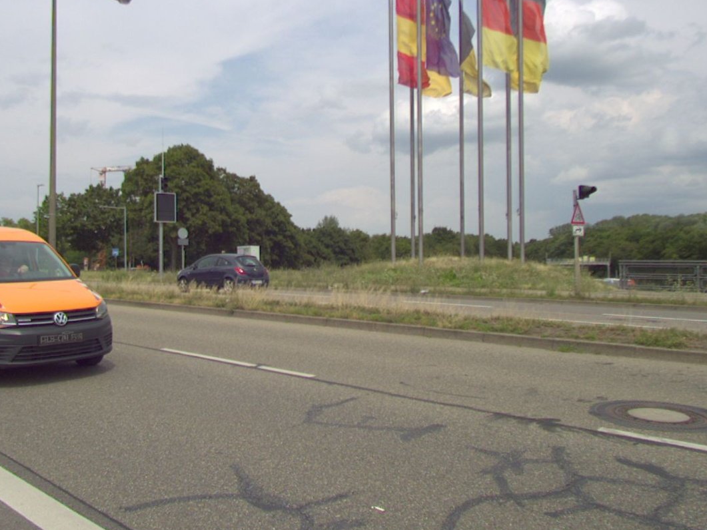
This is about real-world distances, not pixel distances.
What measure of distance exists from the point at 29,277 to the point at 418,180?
111ft

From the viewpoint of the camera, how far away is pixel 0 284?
817cm

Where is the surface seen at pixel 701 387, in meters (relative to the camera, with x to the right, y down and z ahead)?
(3.38, 1.17, 7.20)

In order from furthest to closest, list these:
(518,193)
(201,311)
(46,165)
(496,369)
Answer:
(518,193) → (46,165) → (201,311) → (496,369)

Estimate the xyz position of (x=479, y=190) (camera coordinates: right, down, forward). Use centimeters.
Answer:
(717, -423, 4029)

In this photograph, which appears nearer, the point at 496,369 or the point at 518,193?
the point at 496,369

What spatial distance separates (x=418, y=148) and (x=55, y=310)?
34.6 meters

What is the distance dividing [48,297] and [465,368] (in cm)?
532

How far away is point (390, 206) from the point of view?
44.3 metres

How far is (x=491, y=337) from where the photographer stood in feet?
32.3

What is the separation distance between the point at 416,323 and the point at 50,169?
1450cm

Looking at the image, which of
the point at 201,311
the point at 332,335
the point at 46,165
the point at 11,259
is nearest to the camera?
the point at 11,259

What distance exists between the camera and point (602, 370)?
8.03 m

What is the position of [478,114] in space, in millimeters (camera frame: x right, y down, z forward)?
(7182, -8559, 40306)

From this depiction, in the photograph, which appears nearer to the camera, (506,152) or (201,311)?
(201,311)

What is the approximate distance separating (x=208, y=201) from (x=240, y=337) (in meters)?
50.6

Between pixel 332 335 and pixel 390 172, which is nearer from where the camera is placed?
pixel 332 335

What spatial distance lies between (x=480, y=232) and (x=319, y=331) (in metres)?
29.9

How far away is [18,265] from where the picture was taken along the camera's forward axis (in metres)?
9.00

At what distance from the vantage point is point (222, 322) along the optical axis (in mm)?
13100

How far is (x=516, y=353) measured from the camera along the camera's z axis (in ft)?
30.4

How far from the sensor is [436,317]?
11651 millimetres

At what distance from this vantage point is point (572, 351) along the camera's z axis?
361 inches
